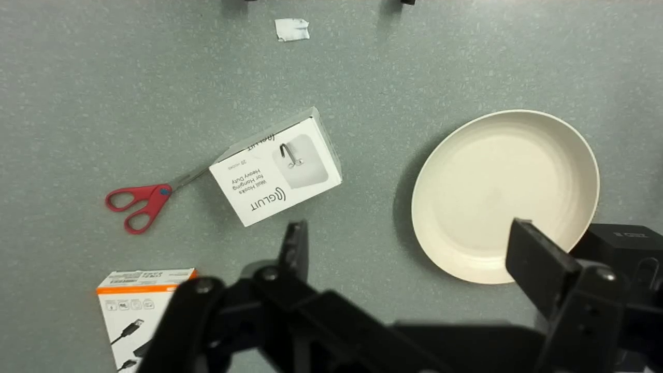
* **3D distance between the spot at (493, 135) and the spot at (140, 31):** 47.8 cm
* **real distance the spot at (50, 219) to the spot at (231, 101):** 32.3 cm
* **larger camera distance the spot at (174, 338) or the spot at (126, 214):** The spot at (126, 214)
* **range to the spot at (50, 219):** 55.3 cm
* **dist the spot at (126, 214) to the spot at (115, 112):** 14.7 cm
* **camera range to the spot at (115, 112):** 50.5 cm
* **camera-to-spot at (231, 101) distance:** 50.3 cm
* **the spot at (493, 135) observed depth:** 51.9 cm
